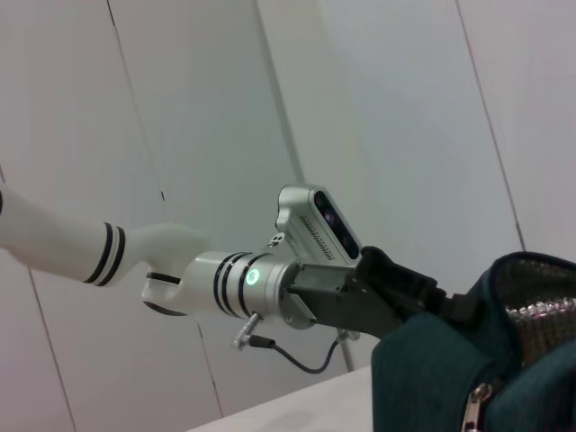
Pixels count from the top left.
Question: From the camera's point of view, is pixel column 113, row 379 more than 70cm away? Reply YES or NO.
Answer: YES.

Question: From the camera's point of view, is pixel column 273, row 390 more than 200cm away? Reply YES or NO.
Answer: NO.

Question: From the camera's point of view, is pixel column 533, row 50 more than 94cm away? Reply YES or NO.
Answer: NO.

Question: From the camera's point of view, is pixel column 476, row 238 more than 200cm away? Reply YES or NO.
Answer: NO.

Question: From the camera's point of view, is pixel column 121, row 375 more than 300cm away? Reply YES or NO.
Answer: NO.

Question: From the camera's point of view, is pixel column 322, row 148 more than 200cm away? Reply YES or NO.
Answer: NO.

